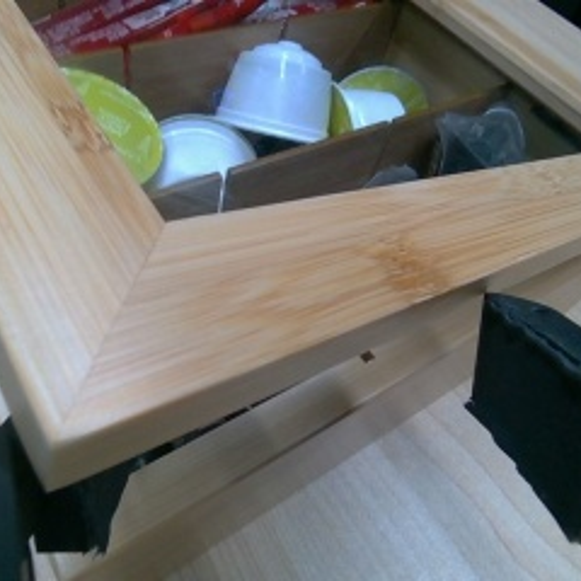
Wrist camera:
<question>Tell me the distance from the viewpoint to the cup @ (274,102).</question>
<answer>195 mm</answer>
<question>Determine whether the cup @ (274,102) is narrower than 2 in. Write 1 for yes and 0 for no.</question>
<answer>1</answer>
